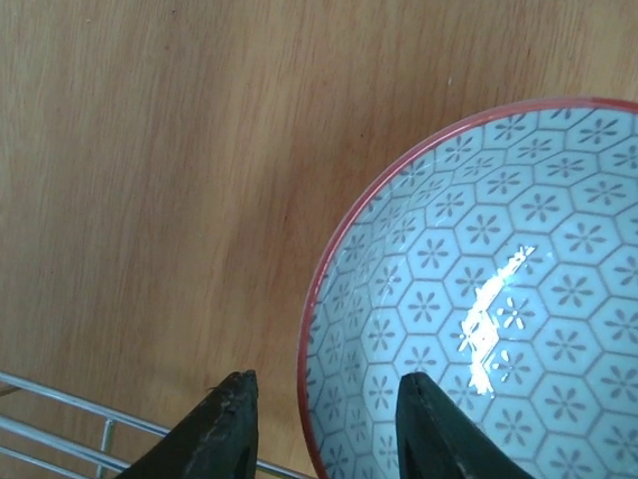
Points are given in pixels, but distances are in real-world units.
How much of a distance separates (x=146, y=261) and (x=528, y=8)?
0.574 ft

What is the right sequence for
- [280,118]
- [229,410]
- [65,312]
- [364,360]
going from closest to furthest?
[229,410] → [364,360] → [280,118] → [65,312]

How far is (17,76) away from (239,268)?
125mm

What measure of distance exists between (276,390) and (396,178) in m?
0.116

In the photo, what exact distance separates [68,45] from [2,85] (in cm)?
3.5

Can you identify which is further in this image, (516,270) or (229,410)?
(516,270)

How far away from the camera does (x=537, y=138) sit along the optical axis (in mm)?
101

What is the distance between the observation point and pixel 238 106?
17.2cm

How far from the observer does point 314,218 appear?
17.1 cm

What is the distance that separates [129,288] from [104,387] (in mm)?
47

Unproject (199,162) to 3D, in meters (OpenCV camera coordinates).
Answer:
(-0.048, -0.031, 0.176)

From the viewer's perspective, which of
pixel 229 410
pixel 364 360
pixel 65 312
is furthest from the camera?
pixel 65 312

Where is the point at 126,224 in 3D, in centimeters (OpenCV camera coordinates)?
(-8.1, -0.6, 18.4)

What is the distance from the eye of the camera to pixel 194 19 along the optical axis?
17.1cm

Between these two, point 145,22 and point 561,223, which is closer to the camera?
point 561,223

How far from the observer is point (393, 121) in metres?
0.163

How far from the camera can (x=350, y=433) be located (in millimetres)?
112

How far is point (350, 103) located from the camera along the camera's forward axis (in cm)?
16.5

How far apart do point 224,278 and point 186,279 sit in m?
0.017

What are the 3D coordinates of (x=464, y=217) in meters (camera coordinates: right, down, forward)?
(0.043, -0.007, 0.128)

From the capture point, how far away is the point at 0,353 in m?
0.200

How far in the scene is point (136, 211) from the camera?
183 millimetres

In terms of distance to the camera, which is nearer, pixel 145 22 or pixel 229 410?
pixel 229 410
